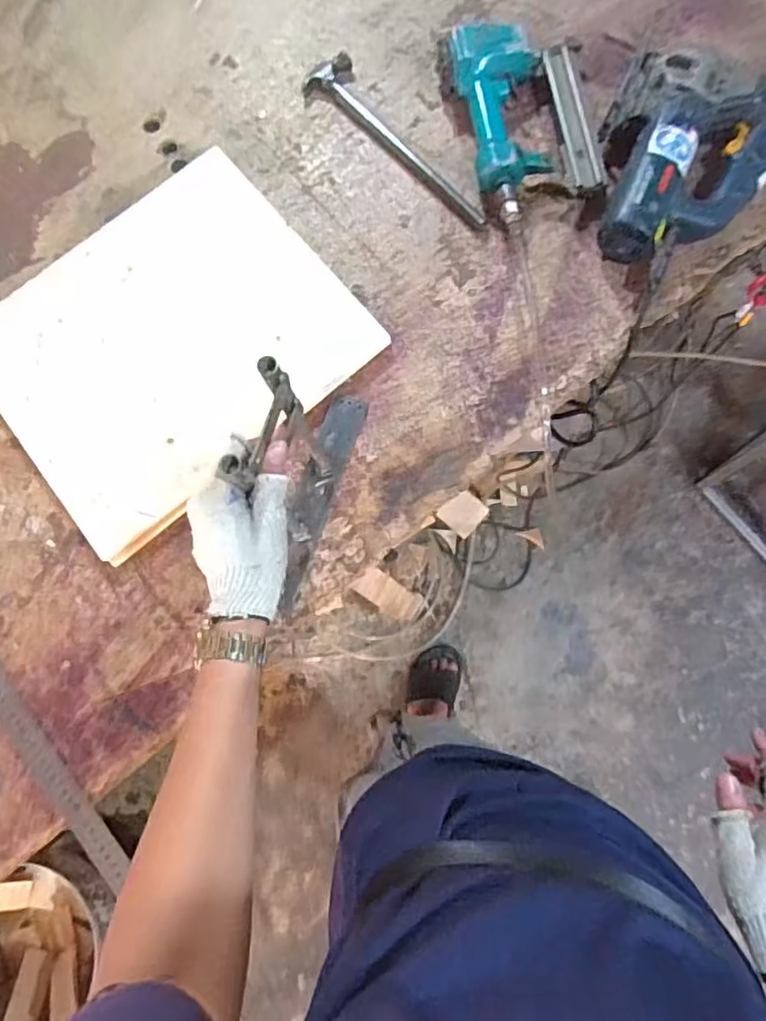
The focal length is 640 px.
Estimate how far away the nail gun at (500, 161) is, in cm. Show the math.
Opposite edges: (453, 27), (519, 215)
True size parallel to the image plane ~ 22.6 cm
Size in pixels = sqrt((519 - 453)**2 + (215 - 27)**2) = 199 px
Distance = focal length * true size / size in pixels = 640 * 22.6 / 199 = 72.7 cm
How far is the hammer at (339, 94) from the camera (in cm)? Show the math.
Opposite edges: (331, 58), (478, 232)
True size parallel to the image plane ~ 27.2 cm
Size in pixels = sqrt((478 - 331)**2 + (232 - 58)**2) = 228 px
Distance = focal length * true size / size in pixels = 640 * 27.2 / 228 = 76.4 cm
